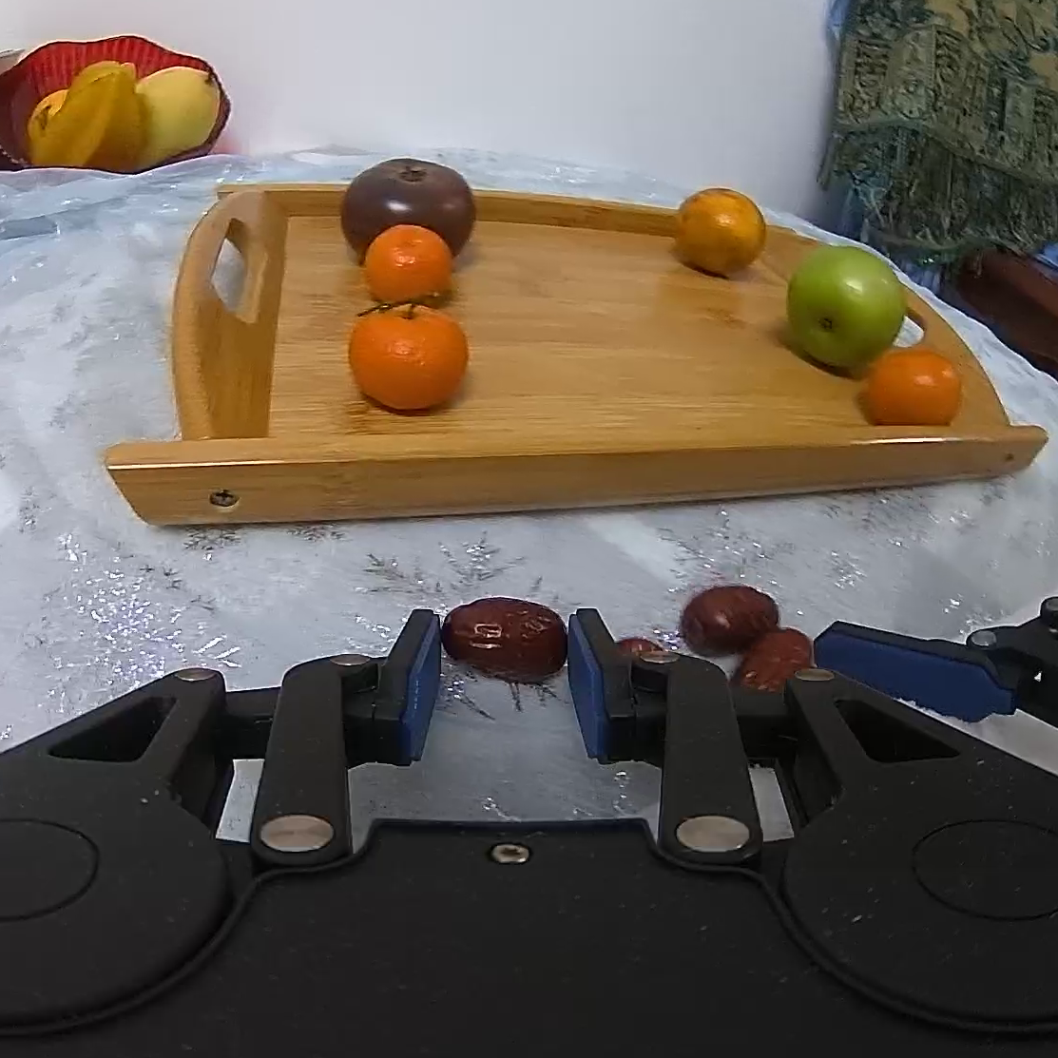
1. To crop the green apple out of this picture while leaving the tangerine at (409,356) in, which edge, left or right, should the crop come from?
right
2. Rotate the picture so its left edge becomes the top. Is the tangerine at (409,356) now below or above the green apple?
above
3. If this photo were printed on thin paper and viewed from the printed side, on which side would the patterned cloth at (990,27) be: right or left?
right
